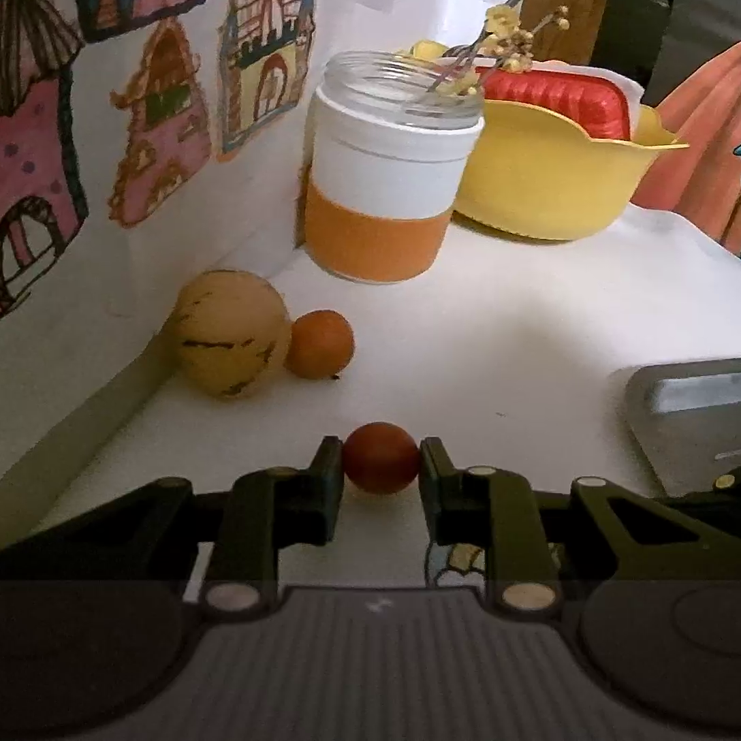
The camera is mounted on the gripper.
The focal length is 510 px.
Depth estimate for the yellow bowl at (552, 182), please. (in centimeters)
Approximately 28.2 cm.
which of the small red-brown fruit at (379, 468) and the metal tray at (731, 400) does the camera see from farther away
Probably the metal tray.
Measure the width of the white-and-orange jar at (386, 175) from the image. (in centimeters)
Maybe 7.5 cm.
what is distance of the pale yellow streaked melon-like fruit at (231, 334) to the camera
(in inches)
6.7 in or so.
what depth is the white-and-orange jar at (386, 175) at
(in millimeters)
Close to 224 mm.
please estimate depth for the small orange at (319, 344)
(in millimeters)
Its depth is about 200 mm.
